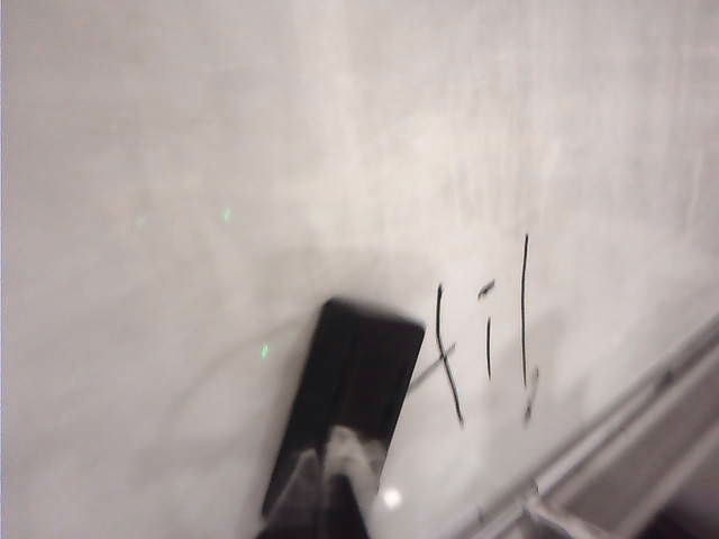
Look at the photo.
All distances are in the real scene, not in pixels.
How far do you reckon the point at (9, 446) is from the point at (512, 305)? Roughly 26.8 centimetres.
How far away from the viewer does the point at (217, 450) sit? It's about 23.2 centimetres away.
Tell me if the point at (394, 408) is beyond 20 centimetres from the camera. Yes
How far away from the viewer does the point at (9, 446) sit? Its depth is about 18.1 centimetres.
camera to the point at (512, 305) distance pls It's roughly 32.8 centimetres from the lens.
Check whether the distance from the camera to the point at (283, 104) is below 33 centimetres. Yes
